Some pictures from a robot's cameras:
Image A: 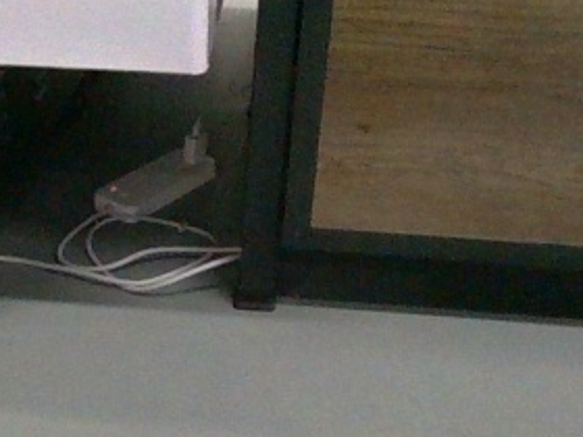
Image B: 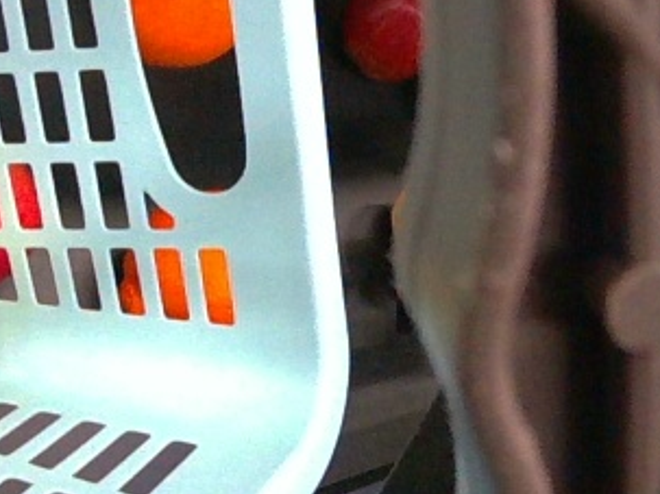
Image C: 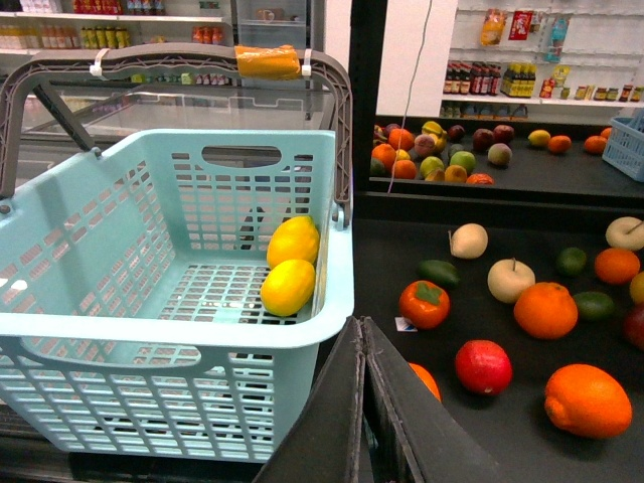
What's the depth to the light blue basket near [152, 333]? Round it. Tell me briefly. Roughly 8 inches from the viewpoint.
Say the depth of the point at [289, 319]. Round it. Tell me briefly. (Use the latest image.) Roughly 19 inches.
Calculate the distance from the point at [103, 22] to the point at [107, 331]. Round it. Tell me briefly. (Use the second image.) Approximately 3 inches.
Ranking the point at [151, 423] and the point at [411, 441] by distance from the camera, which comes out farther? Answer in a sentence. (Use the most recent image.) The point at [151, 423] is further.
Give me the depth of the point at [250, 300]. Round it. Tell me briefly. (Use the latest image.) Approximately 20 inches.
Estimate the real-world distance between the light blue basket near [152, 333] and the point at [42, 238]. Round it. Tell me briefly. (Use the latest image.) Around 9 inches.
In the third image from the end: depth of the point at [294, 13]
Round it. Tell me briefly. 35 inches, roughly.
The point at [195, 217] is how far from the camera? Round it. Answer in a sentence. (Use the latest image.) I'd estimate 22 inches.
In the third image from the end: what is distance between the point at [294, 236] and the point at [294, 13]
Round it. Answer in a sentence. I'd say 11 inches.
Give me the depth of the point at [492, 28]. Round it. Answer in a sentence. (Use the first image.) I'd estimate 36 inches.
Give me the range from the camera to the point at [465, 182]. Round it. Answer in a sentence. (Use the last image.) It's roughly 48 inches from the lens.
